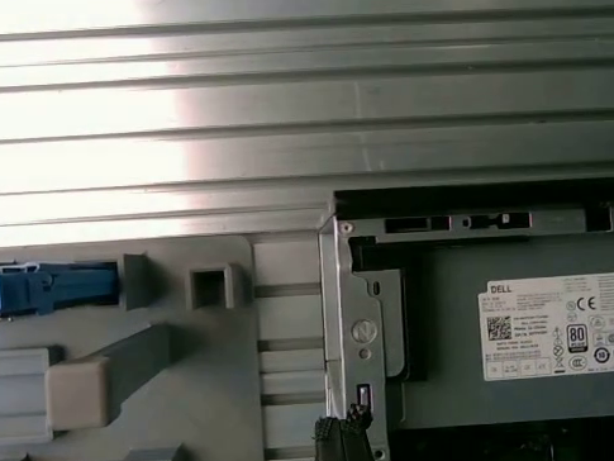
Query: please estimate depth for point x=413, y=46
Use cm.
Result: Depth: 37.8 centimetres.
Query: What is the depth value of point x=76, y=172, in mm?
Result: Depth: 370 millimetres.
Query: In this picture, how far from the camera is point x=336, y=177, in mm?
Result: It's roughly 372 millimetres from the lens.
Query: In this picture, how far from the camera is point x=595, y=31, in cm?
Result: It's 38.0 centimetres away.
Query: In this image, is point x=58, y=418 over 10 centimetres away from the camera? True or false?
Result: True
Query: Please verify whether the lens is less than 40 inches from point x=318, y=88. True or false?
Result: True
